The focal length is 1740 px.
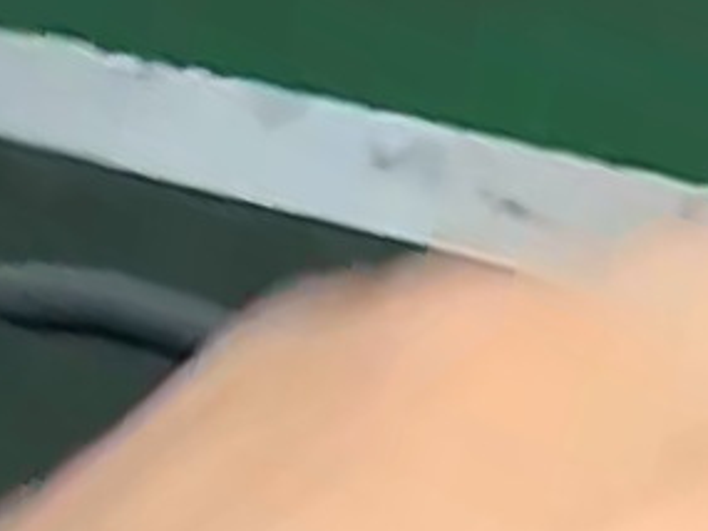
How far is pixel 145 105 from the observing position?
0.399 m

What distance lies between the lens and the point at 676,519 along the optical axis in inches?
3.02

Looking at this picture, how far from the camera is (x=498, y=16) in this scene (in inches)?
31.96

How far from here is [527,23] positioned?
81.8 cm

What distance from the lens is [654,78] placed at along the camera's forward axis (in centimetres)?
86.1

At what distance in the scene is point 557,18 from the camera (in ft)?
2.712

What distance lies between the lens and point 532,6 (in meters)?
0.818

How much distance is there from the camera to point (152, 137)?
1.292ft

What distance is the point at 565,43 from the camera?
0.831m
